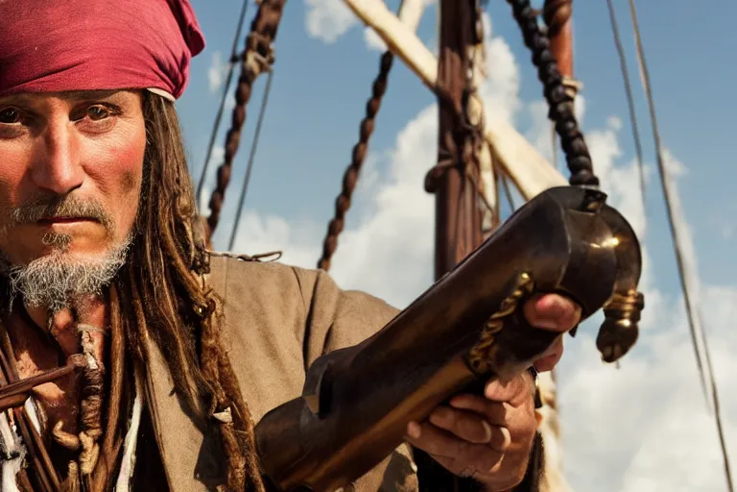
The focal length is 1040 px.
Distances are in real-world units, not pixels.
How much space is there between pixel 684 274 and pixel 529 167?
2569mm

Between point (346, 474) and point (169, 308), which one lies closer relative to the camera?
point (346, 474)

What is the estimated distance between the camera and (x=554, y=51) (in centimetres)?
747

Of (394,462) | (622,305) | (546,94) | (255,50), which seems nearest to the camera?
(622,305)

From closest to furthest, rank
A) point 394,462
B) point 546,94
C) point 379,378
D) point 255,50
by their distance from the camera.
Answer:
1. point 379,378
2. point 394,462
3. point 546,94
4. point 255,50

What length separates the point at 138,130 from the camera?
2.47 meters

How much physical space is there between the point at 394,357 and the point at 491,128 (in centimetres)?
648

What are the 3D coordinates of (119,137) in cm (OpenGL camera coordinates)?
(-57, 25, -240)

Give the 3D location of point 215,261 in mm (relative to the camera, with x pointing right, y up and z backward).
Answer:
(-392, -41, -2664)

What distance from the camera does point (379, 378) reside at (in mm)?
1835

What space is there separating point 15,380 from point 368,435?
905 mm

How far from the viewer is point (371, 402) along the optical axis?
185 centimetres

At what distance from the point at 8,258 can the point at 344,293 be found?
32.1 inches

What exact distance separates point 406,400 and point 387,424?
0.07 m

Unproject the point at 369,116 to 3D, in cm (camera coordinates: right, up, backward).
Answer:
(1, 99, -795)

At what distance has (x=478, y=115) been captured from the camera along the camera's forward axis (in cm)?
629

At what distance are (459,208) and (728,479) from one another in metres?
2.20

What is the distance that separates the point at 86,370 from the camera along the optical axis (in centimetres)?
234

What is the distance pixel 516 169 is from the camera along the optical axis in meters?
8.01

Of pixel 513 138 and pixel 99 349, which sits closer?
pixel 99 349

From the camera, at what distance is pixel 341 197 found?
7.85 meters

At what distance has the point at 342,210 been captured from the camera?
7820mm

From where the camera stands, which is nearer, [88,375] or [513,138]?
[88,375]
